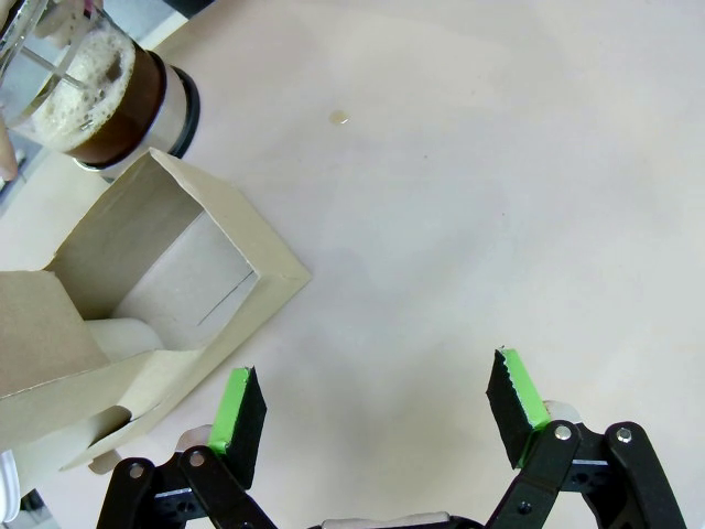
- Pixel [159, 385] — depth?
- Approximately 19.1 cm.
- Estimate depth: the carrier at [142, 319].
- I'd say 26.0 cm.
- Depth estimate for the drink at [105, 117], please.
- It's 18.7 cm away.
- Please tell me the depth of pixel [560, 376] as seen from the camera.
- About 21.9 cm.
